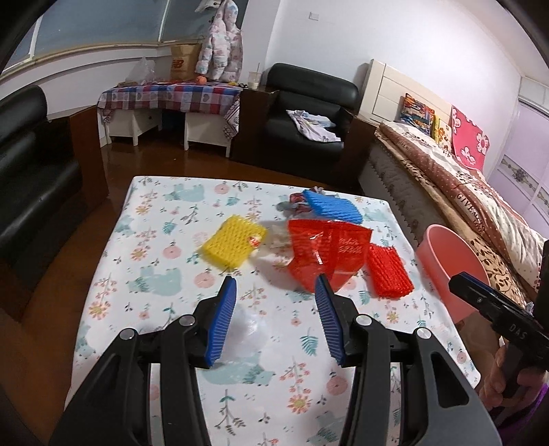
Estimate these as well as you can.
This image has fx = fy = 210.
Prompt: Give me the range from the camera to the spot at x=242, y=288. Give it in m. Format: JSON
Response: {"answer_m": 0.229}

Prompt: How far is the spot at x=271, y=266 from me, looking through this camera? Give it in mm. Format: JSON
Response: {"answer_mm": 262}

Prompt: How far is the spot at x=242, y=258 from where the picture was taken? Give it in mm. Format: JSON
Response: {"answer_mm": 246}

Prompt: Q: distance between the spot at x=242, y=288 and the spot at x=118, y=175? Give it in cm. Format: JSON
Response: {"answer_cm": 140.4}

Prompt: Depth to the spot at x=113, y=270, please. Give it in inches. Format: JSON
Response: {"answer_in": 7.5}

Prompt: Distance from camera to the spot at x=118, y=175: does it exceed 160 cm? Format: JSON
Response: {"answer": false}

